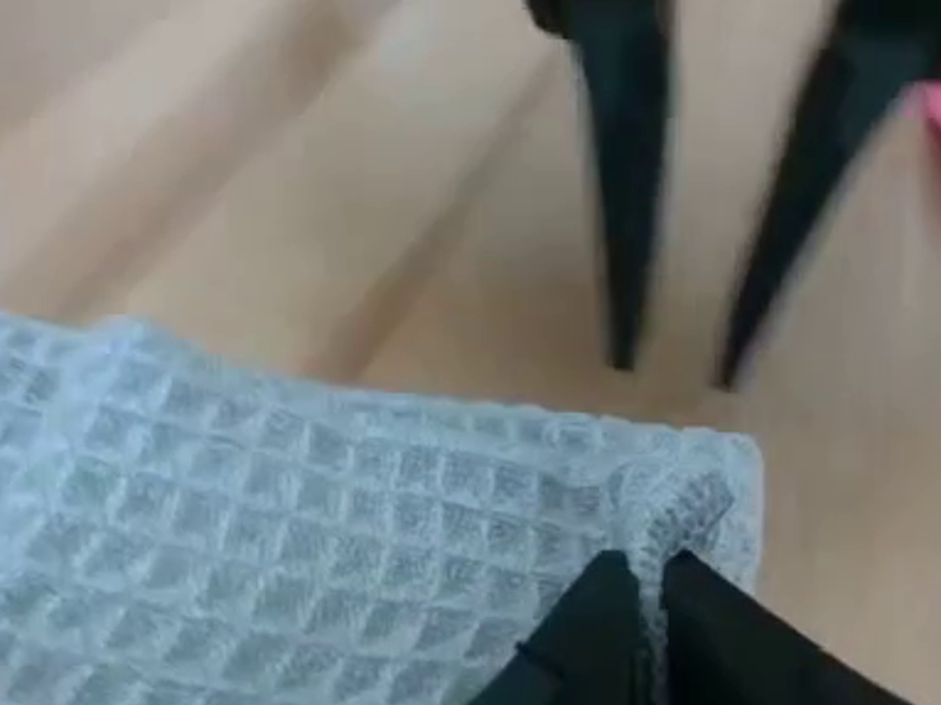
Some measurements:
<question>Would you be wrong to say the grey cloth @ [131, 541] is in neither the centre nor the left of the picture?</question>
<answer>Yes.</answer>
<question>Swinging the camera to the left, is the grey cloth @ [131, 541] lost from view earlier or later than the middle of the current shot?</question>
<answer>Later.</answer>
